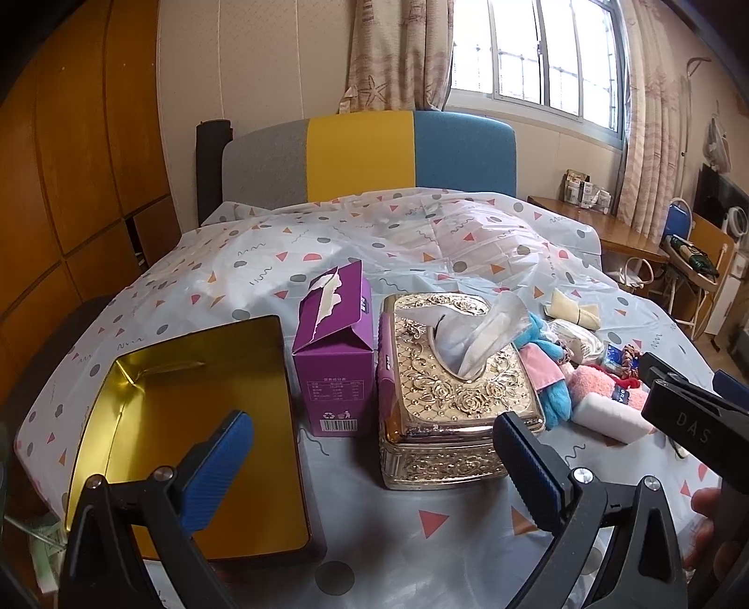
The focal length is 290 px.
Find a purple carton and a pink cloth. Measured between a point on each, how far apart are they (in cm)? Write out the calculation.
Purple carton: pixel (334, 343), depth ~ 20.7 cm
Pink cloth: pixel (544, 373), depth ~ 27.9 cm
Offset across the image ~ 22.5 cm
Depth offset = 27.9 - 20.7 = 7.2 cm
Straight-line distance = sqrt(offset across the image**2 + depth offset**2) = sqrt(22.5**2 + 7.2**2) = 23.6 cm
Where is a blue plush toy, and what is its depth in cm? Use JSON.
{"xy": [555, 400], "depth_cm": 25.6}
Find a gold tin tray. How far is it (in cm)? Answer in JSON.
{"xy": [162, 398], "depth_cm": 30.4}
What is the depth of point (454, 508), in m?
0.208
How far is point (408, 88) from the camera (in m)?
0.822
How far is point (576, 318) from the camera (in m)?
0.390
